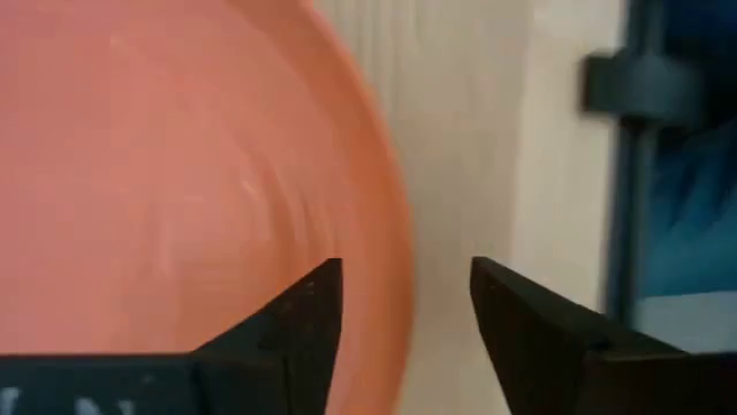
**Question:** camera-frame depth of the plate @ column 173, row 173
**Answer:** ~139 mm

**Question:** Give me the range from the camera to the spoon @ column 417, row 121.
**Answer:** not in view

